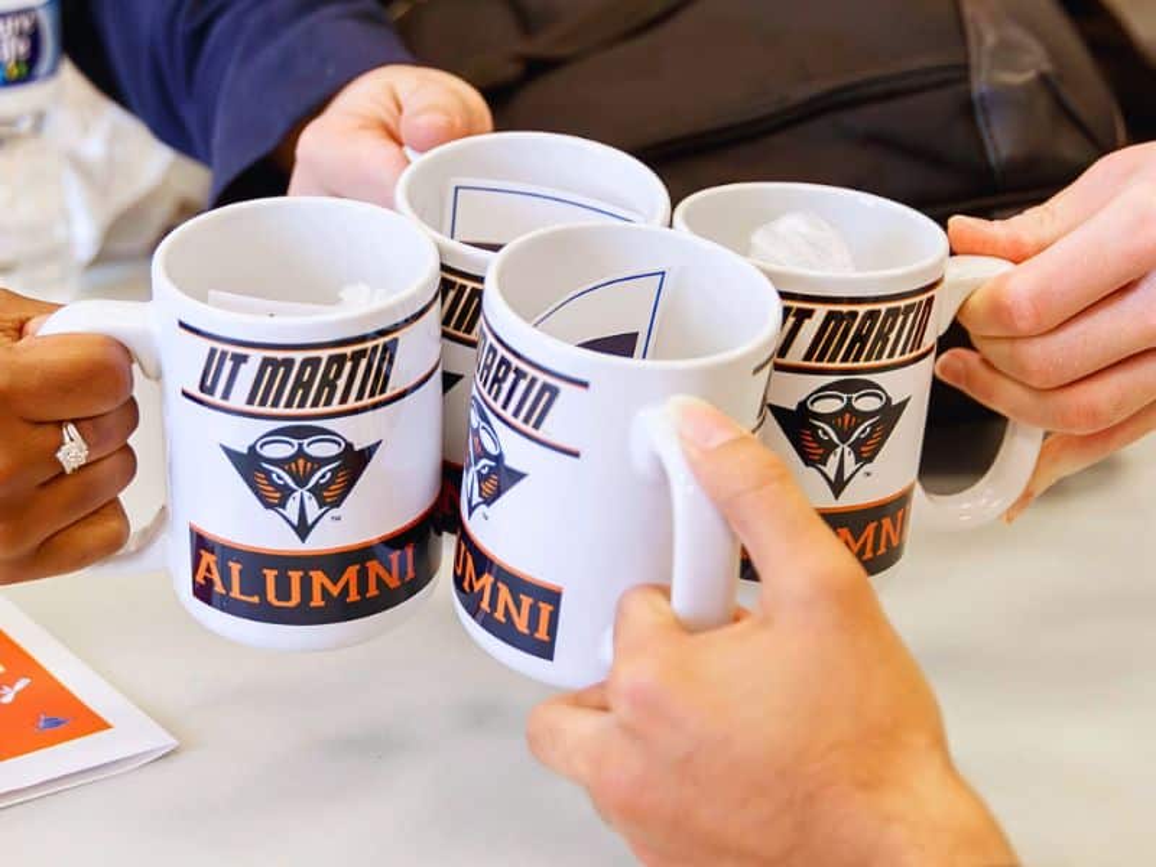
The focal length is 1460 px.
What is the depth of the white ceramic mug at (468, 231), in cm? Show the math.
Endpoints: (666, 186), (438, 517)
True size: about 17.2 cm
Apparent size = sqrt((666 - 438)^2 + (517 - 186)^2) = 402 px
Depth = focal length * true size / apparent size = 1460 * 17.2 / 402 = 62.5 cm
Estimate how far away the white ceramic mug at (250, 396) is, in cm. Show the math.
Endpoints: (255, 200), (255, 646)
True size: about 16.0 cm
Apparent size = 646 - 200 = 446 px
Depth = focal length * true size / apparent size = 1460 * 16.0 / 446 = 52.4 cm
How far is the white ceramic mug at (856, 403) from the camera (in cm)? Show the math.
Endpoints: (721, 185), (883, 573)
True size: about 16.3 cm
Apparent size = sqrt((883 - 721)^2 + (573 - 185)^2) = 420 px
Depth = focal length * true size / apparent size = 1460 * 16.3 / 420 = 56.7 cm
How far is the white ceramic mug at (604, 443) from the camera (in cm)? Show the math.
Endpoints: (645, 224), (578, 690)
True size: about 16.0 cm
Apparent size = sqrt((645 - 578)^2 + (690 - 224)^2) = 471 px
Depth = focal length * true size / apparent size = 1460 * 16.0 / 471 = 49.6 cm
